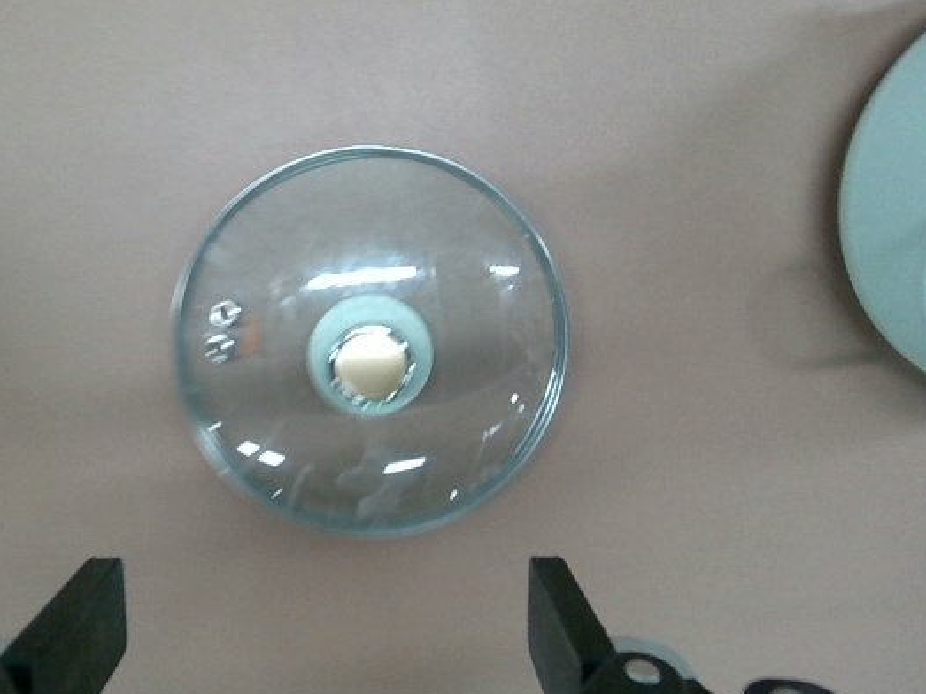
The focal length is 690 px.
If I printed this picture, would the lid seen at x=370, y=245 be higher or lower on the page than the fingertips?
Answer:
Higher.
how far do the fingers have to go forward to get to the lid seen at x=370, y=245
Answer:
10.2 in.
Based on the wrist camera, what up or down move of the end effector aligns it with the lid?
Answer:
Up: 3.2 in.
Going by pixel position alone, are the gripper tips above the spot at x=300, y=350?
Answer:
No.
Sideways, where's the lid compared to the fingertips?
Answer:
Right: 0.4 in.
